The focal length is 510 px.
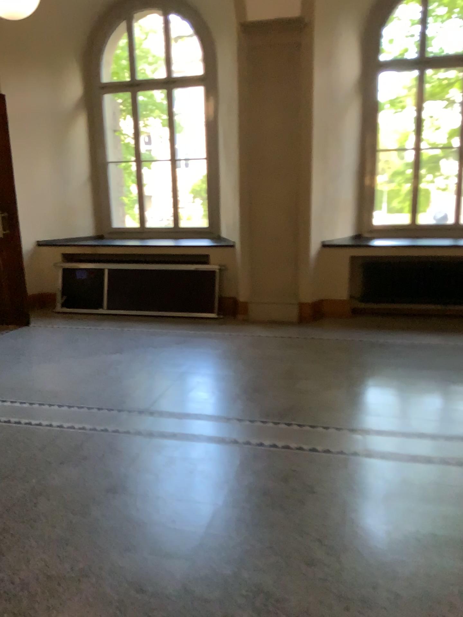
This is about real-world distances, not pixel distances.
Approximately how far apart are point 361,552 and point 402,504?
0.43 m

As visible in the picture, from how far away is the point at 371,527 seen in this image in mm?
2279

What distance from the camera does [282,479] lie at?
268 centimetres

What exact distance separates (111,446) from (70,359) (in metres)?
1.87

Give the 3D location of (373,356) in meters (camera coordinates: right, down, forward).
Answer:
(1.31, 0.50, 4.67)

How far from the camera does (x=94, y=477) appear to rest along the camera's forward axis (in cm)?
274

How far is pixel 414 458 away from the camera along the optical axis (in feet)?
9.43

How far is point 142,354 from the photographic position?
4871 millimetres

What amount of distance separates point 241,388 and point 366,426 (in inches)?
42.1

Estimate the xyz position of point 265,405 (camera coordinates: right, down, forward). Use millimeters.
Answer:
(249, 739, 3645)

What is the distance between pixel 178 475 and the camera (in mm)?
2750

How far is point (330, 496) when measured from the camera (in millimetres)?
2520

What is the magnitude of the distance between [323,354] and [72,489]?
109 inches

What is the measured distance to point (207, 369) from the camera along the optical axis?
4438mm

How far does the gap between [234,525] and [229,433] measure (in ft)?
3.01

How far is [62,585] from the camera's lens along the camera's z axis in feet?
6.47

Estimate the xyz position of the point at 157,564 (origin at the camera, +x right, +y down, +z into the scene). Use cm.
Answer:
(-30, 108, 209)

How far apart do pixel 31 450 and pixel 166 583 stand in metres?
1.44
